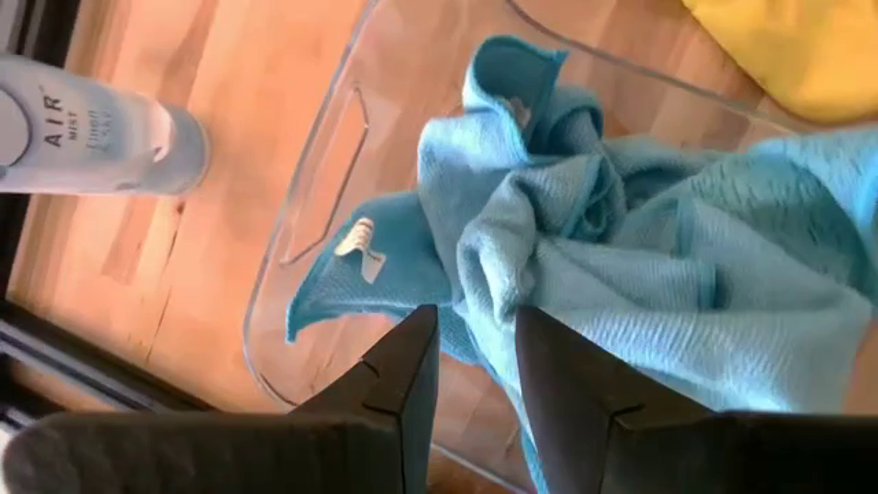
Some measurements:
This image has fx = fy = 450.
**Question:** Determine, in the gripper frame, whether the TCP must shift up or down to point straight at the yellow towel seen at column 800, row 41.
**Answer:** In the gripper frame, the vertical direction toward the yellow towel seen at column 800, row 41 is up.

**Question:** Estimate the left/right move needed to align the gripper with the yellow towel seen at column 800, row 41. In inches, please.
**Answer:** 6.4 inches to the right to line up with the yellow towel seen at column 800, row 41.

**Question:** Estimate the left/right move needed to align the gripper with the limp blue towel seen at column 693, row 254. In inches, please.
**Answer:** 3.1 inches to the right to line up with the limp blue towel seen at column 693, row 254.

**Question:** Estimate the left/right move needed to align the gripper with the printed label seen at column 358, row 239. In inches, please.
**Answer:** 1.8 inches to the left to line up with the printed label seen at column 358, row 239.

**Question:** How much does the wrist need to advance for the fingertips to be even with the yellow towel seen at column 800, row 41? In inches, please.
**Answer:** That'd be 5.4 inches.

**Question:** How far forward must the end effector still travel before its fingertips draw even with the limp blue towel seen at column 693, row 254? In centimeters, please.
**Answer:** Around 4.9 centimeters forward.

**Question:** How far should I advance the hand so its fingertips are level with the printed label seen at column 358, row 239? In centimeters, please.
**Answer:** Something like 8.3 centimeters.

